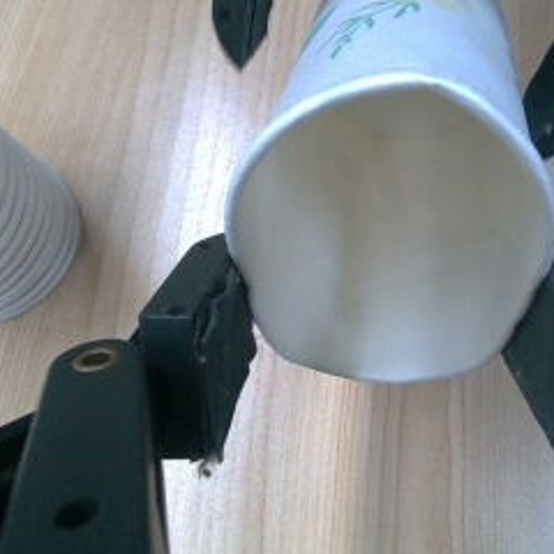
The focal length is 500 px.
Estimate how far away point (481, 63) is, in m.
0.076
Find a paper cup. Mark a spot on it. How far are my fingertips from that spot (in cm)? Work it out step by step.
Where the fingertips would meet: at (389, 305), depth ≈ 11.2 cm
Paper cup: at (388, 211), depth ≈ 11.4 cm
Forward = object depth - fingertip depth = 11.4 - 11.2 = 0.2 cm
Right of the fingertips ≈ 0.0 cm
Down from the fingertips ≈ -2.1 cm
Straight-line distance = sqrt(forward^2 + right^2 + down^2) = sqrt(0.2^2 + 0.0^2 + (-2.1)^2) = 2.1 cm
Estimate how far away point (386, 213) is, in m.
0.114
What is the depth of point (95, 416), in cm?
6.1
